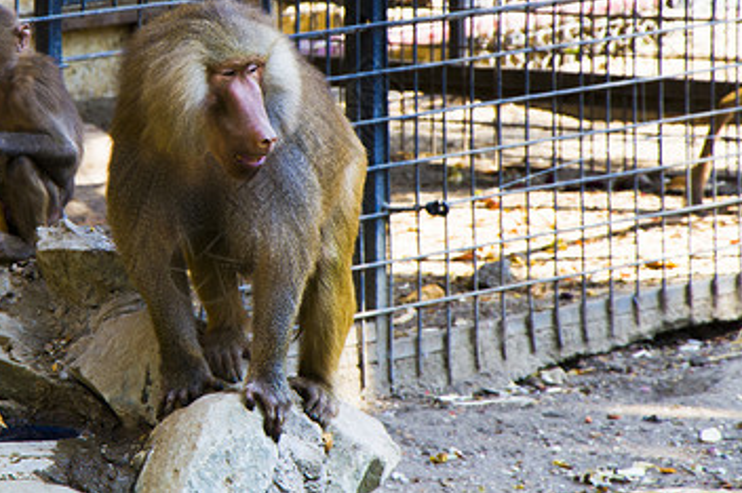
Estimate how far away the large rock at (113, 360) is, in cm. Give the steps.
Opposite edges: (136, 309), (135, 426)
True size ≈ 33.7 cm
Size in the image = √((136 - 135)² + (426 - 309)²) = 117 px
Focal length ≈ 2730 px
Distance from the camera = focal length · true size / size in the image = 2730 · 33.7 / 117 = 786.3 cm
